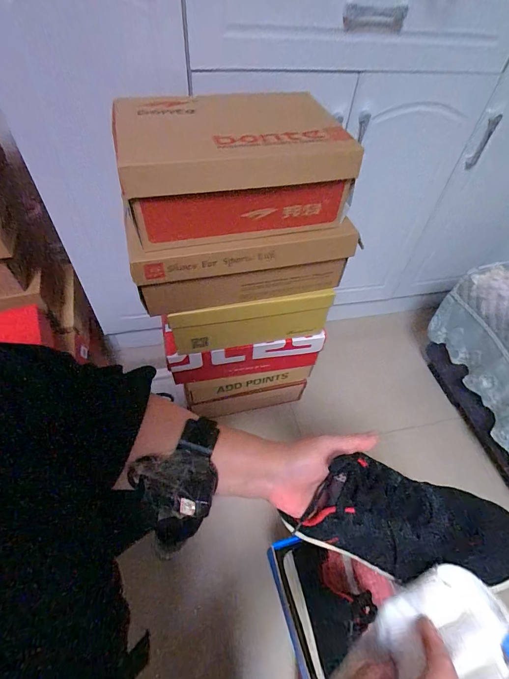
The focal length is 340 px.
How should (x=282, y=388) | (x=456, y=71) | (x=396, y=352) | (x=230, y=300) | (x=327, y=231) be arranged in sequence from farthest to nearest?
(x=396, y=352) > (x=282, y=388) > (x=456, y=71) > (x=230, y=300) > (x=327, y=231)

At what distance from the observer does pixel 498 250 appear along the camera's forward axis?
103.8 cm

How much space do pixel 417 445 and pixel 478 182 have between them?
68.6 centimetres

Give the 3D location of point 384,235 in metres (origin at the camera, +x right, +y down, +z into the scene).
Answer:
(0.360, -0.288, 0.946)

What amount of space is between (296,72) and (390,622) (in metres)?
0.760

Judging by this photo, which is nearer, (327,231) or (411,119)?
(327,231)

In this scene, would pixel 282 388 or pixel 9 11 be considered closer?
pixel 9 11

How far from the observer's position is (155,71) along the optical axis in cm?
67.4

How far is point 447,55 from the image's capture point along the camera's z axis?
61.3 centimetres

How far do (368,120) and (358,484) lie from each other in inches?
25.87

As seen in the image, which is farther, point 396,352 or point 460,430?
point 396,352

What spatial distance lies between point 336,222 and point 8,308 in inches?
26.90

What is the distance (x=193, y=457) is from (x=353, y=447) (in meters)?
0.164

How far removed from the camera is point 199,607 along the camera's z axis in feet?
2.548

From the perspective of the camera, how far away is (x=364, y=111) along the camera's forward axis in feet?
2.095

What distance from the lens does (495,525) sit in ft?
1.023

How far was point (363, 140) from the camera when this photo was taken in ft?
2.291

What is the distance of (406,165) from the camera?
779mm

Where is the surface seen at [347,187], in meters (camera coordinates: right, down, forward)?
(0.129, -0.211, 0.475)

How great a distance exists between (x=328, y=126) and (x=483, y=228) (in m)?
0.722

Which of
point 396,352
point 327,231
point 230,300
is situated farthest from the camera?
point 396,352

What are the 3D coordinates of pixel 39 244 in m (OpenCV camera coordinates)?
(-0.499, -0.219, 0.791)

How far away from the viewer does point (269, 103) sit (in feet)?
1.665
